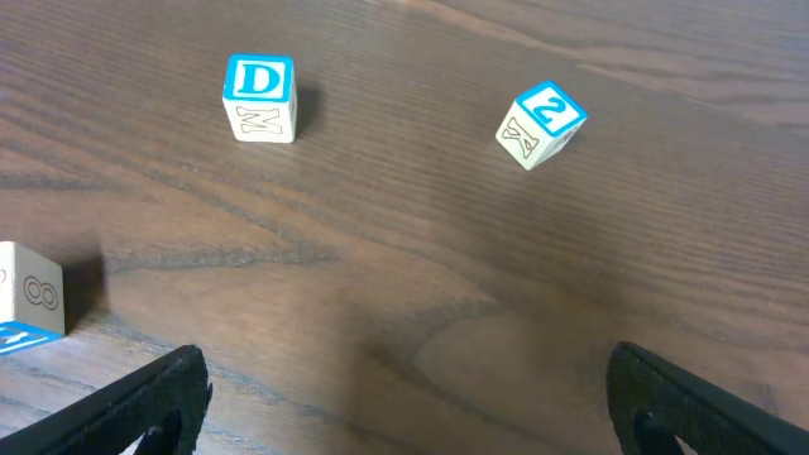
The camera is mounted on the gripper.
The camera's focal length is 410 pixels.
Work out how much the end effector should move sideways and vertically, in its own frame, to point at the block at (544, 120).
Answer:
Right by 7.0 centimetres and up by 3.4 centimetres.
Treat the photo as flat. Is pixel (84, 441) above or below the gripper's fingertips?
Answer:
Below.
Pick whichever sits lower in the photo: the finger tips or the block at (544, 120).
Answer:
The finger tips.
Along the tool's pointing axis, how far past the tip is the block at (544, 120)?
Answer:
13.6 centimetres.
